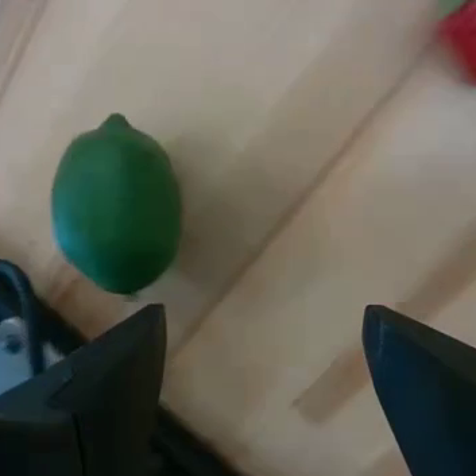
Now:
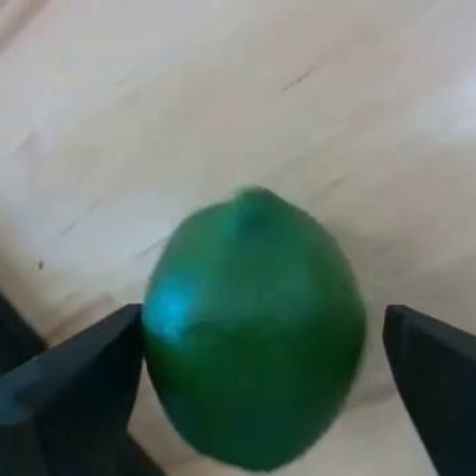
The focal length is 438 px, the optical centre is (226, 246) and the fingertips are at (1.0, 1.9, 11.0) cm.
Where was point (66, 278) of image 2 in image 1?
[48, 247]
